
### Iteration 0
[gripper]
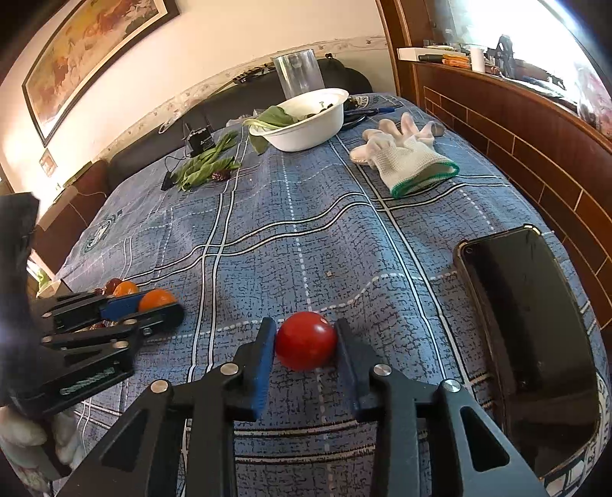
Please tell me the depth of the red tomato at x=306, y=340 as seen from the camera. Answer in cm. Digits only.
10.3


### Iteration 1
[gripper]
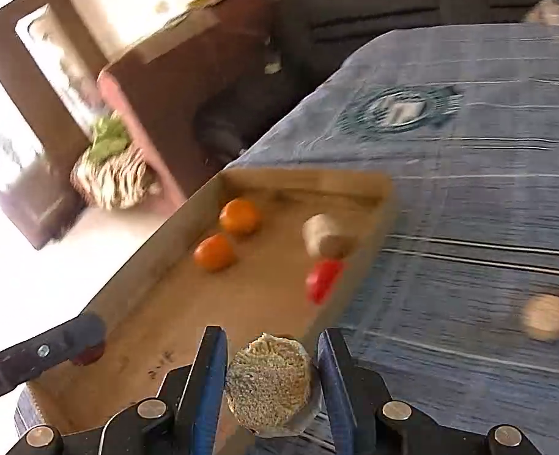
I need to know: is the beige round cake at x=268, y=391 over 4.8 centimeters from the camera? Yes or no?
yes

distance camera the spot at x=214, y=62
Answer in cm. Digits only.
157.1

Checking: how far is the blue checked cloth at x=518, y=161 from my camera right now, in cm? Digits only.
28.6

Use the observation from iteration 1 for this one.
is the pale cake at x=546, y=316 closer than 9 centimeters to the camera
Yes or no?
no

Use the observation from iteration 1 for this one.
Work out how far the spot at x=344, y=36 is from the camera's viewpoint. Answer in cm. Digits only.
141.8

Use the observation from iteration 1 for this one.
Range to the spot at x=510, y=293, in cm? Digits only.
20.8

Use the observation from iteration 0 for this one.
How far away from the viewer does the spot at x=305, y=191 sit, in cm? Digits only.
22.4

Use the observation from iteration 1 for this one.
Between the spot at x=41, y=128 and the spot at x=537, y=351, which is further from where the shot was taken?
spot at x=41, y=128

